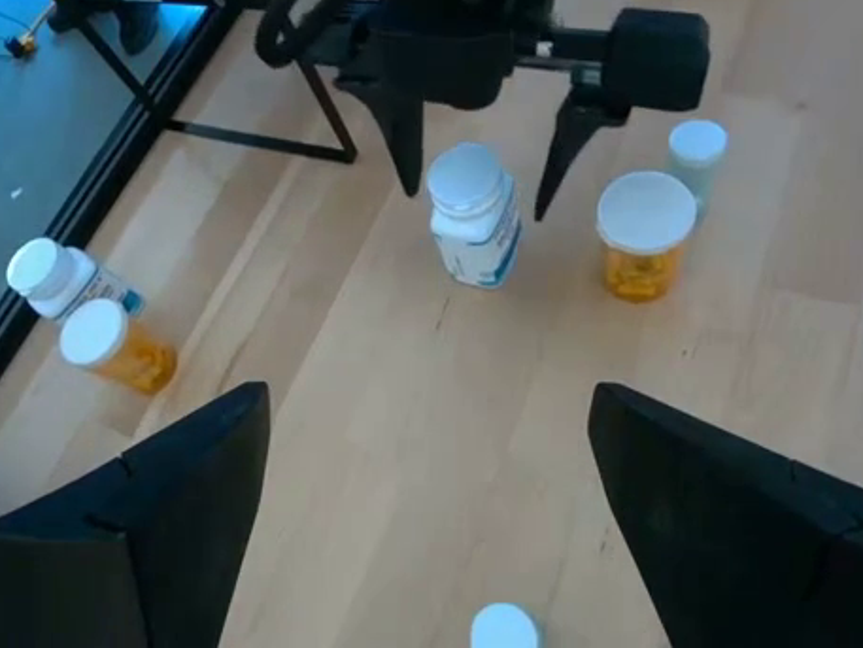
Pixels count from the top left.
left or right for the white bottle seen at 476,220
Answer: Hmm, right.
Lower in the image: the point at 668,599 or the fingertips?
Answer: The point at 668,599 is lower in the image.
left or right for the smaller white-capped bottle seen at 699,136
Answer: Hmm, right.
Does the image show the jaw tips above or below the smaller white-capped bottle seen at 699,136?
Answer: In the image, the jaw tips are below the smaller white-capped bottle seen at 699,136.
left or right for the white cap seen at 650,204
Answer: Hmm, right.
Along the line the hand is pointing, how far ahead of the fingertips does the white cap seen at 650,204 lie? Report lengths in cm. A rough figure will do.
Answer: 20 cm more.
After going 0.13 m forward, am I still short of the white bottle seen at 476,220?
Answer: yes
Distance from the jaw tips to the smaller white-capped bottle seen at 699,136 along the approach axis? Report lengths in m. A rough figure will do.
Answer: About 0.23 m, forward only.
